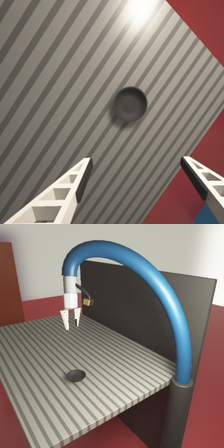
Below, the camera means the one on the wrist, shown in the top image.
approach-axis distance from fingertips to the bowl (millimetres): 218
